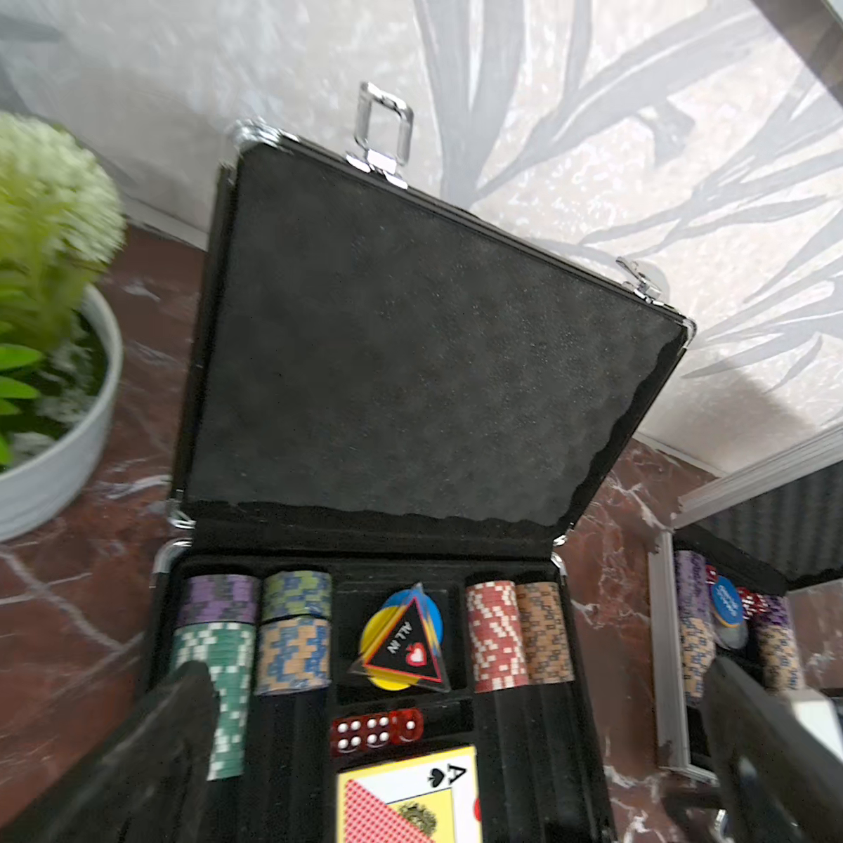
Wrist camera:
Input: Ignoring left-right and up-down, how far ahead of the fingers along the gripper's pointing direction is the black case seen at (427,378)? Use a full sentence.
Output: Ignoring sideways offset, the black case seen at (427,378) is ahead of the fingertips along the gripper's pointing direction by 20.3 cm.
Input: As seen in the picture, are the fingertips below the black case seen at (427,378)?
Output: Yes.
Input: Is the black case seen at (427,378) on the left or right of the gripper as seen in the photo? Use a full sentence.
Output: With respect to the fingers, the black case seen at (427,378) is located on the left.
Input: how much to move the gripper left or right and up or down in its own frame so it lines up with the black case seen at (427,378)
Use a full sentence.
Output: Aligning the claw with the black case seen at (427,378) in the tool frame takes 3.3 cm to the left and 2.0 cm down.
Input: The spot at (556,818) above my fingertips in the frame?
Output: No.
